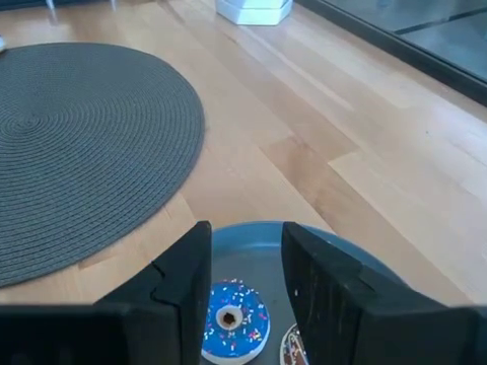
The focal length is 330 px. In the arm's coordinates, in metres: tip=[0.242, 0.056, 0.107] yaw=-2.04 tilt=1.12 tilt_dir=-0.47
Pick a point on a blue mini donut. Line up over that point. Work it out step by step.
Blue mini donut: at (230, 323)
Where the gripper would land: (243, 343)
Gap right in the image ≈ -0.007 m
Gap up in the image ≈ 0.011 m
Image right, in the arm's axes = (cos(yaw), sin(yaw)) = (cos(-2.04), sin(-2.04)) = (-0.452, -0.892)
Image up, in the arm's axes = (-sin(yaw), cos(yaw)) = (0.892, -0.452)
Move = gap right × image right + gap up × image up = -0.007 × (-0.452, -0.892) + 0.011 × (0.892, -0.452) = (0.013, 0.001) m
Goal = tip + move = (0.242, 0.056) + (0.013, 0.001) = (0.255, 0.057) m
Distance to move = √(0.013² + 0.001²) = 0.013 m
Already lined up (within 0.02 m)? 0.013 < 0.02, so yes
